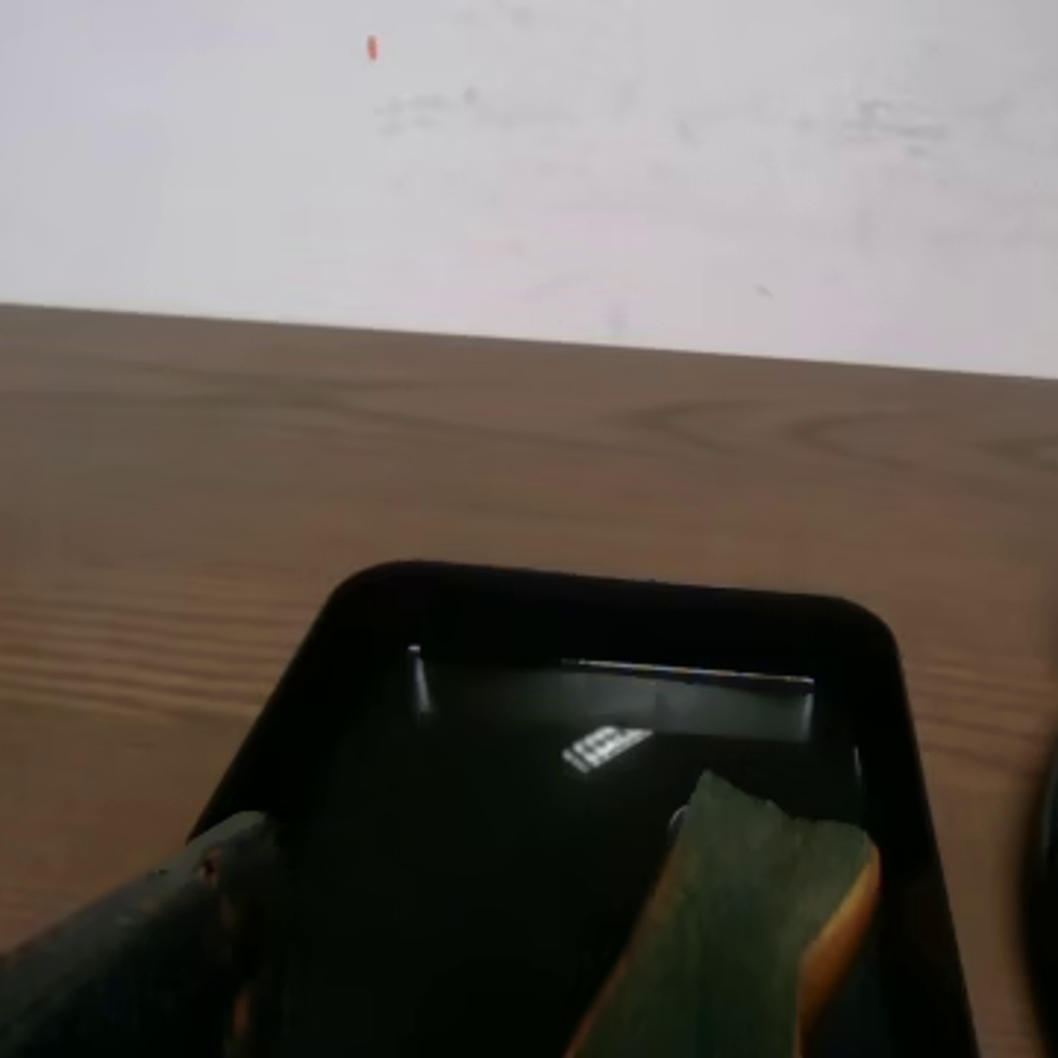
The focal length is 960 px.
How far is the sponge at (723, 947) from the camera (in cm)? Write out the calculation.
Real size ≈ 4.8 cm
Edges: (643, 909), (816, 991)
Apparent size = √((816 - 643)² + (991 - 909)²) = 191 px
Distance from the camera = focal length × real size / apparent size = 960 × 4.8 / 191 = 24.1 cm
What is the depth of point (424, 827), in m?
0.290
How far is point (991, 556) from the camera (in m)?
0.436
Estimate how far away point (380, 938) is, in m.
0.259
